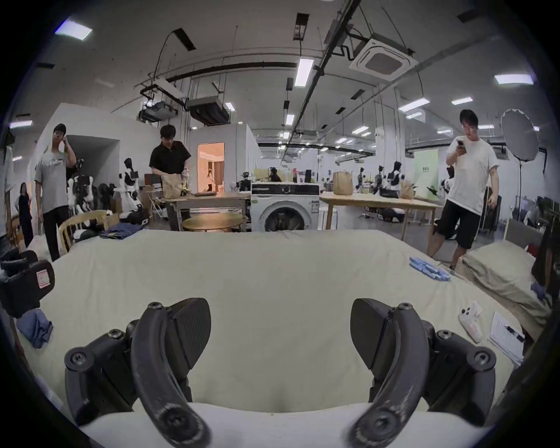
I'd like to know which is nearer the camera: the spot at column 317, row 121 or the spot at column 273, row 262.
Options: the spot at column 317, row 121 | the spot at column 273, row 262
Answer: the spot at column 273, row 262
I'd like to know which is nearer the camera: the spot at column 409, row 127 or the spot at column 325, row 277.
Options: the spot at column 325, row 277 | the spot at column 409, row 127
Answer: the spot at column 325, row 277
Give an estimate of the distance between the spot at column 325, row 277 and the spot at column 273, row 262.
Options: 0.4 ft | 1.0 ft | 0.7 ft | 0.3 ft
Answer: 0.7 ft
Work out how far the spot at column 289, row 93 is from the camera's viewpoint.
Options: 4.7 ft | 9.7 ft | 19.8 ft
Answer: 19.8 ft
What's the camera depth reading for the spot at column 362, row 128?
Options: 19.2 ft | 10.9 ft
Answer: 19.2 ft
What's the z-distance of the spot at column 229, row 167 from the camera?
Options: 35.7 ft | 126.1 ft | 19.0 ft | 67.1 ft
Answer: 19.0 ft
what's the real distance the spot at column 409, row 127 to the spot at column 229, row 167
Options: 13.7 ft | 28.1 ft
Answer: 28.1 ft
